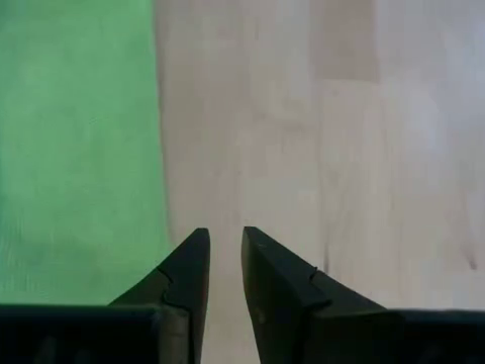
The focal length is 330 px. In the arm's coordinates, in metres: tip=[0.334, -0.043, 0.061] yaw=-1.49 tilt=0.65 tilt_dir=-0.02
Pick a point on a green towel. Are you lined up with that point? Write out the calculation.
Green towel: at (42, 213)
Where the gripper would land if lowered vertically: (205, 260)
Offset right in the image ~ -0.089 m
Offset up in the image ~ 0.024 m
Image right, in the arm's axes = (cos(yaw), sin(yaw)) = (cos(-1.49), sin(-1.49)) = (0.081, -0.997)
Image up, in the arm's axes = (-sin(yaw), cos(yaw)) = (0.997, 0.081)
Move = offset right * image right + offset up * image up = -0.089 * (0.081, -0.997) + 0.024 * (0.997, 0.081) = (0.017, 0.091) m
Goal = tip + move = (0.334, -0.043) + (0.017, 0.091) = (0.351, 0.048) m
Length of the move = sqrt(0.017**2 + 0.091**2) = 0.093 m
Lined up (within 0.02 m)? 0.093 >= 0.02, so no
